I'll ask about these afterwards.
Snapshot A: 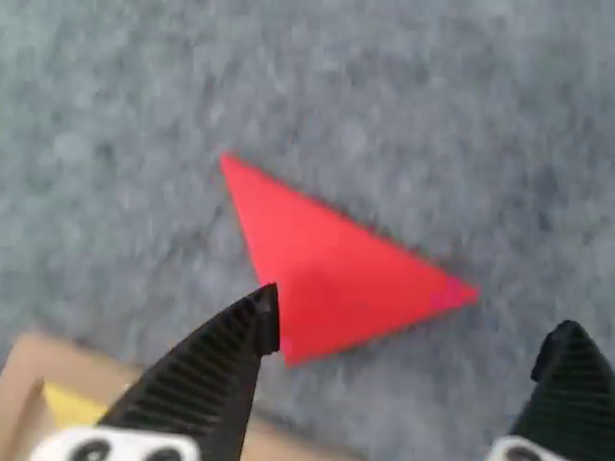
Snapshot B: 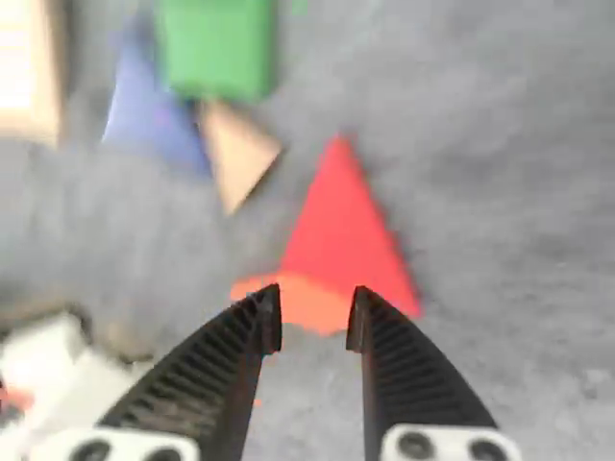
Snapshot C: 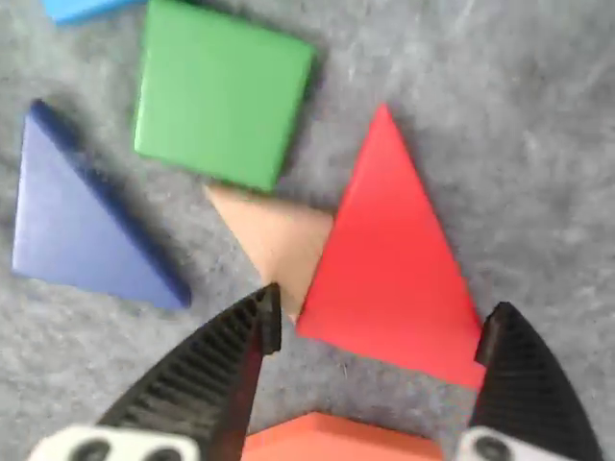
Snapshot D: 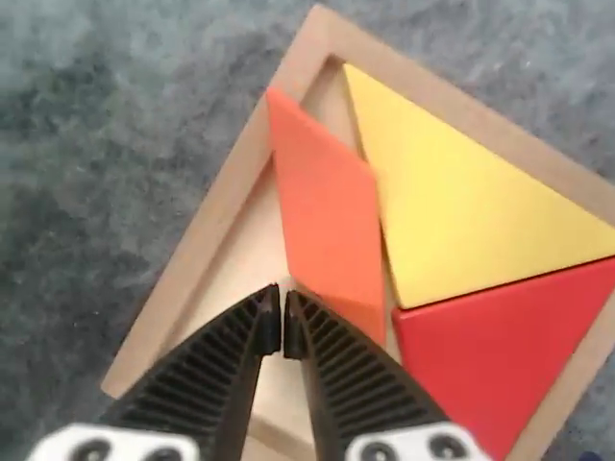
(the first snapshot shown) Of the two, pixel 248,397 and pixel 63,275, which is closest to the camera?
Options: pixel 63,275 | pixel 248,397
pixel 248,397
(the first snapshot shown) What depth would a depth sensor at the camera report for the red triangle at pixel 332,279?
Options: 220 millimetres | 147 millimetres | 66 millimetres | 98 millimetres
147 millimetres
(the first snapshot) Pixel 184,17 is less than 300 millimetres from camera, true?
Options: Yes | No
Yes
